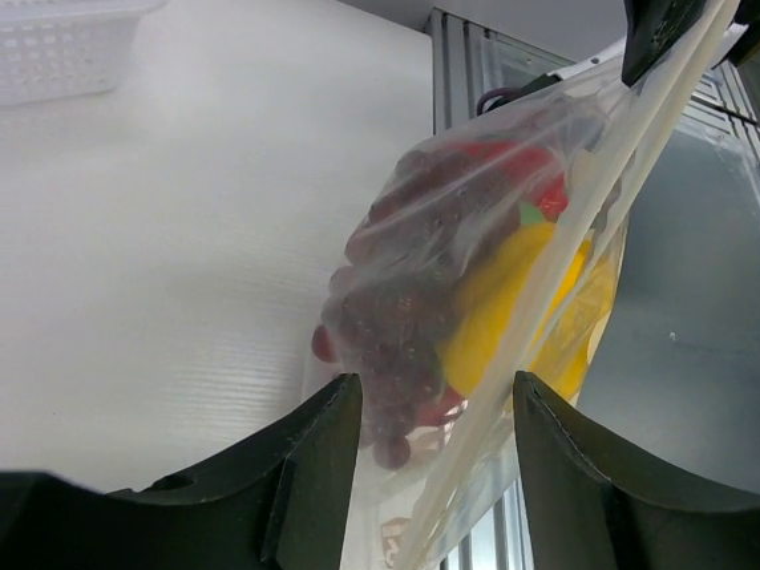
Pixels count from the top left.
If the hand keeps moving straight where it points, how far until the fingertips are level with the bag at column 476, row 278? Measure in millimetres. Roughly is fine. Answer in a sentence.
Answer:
Depth-wise, along the approach, the bag lies in front of the fingers by 67mm.
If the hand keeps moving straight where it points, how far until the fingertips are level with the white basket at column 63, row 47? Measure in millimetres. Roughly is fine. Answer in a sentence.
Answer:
Depth-wise, along the approach, the white basket lies in front of the fingers by 274mm.
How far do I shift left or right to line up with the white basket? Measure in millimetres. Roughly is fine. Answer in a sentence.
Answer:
Seen from the wrist camera, the white basket is offset from the fingertips by 248mm left.
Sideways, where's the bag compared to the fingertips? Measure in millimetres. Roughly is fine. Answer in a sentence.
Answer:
To be in line with the bag, the fingertips should slide 16mm right.
